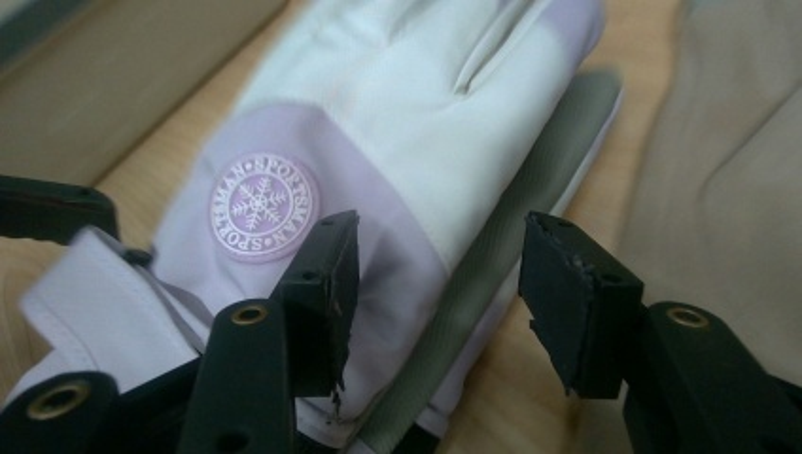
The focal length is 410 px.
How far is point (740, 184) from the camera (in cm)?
13.9
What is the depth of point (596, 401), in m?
0.115
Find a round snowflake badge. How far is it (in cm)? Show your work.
Position in the image: (263, 205)
Endpoints: (228, 250), (296, 165)
Apparent size = √((296 − 228)² + (250 − 165)²) = 109 px
True size ≈ 2.8 cm
Depth = focal length × true size / apparent size = 410 × 2.8 / 109 = 10.5 cm
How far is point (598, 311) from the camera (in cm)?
6.7
